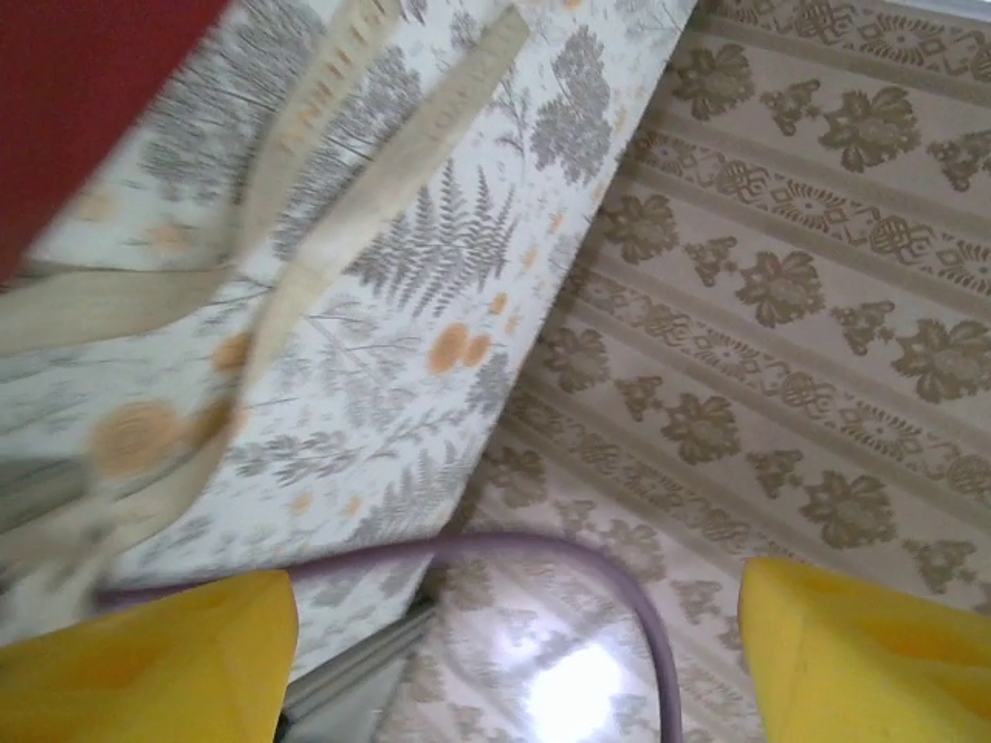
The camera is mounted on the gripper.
L/R of the limp cream ribbon near x=78, y=305 w.r.t. gripper	Left.
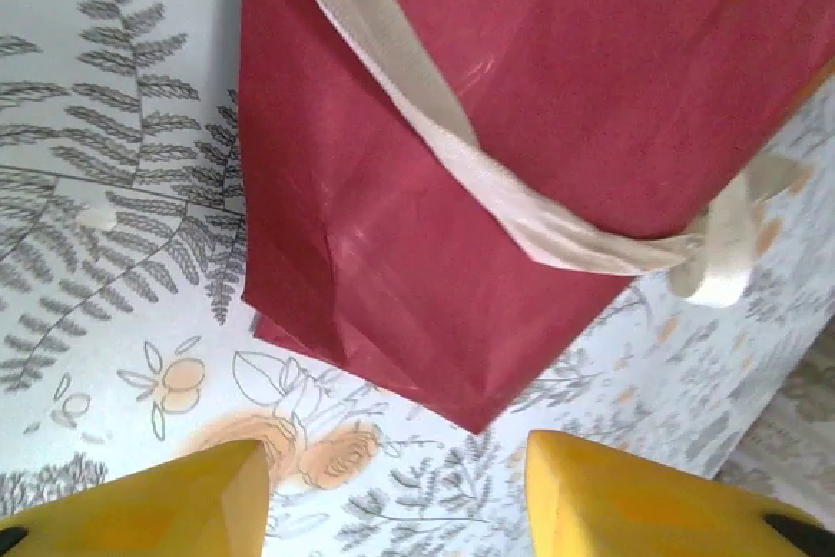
L/R of the red paper near x=623, y=55 w.r.t. gripper	Right.
